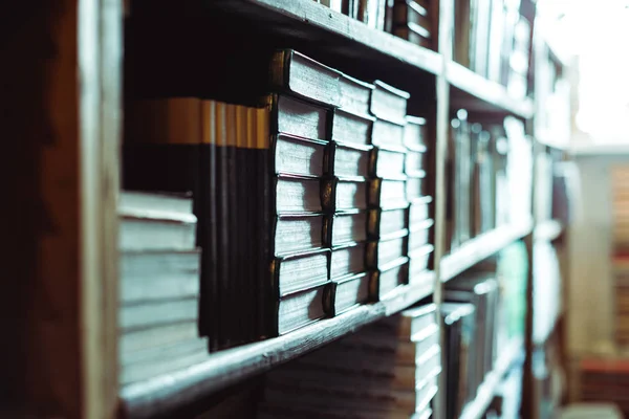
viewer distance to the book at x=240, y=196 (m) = 1.21
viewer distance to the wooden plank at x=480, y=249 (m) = 2.15
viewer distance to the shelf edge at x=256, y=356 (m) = 1.18
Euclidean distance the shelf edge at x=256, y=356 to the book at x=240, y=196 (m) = 0.20
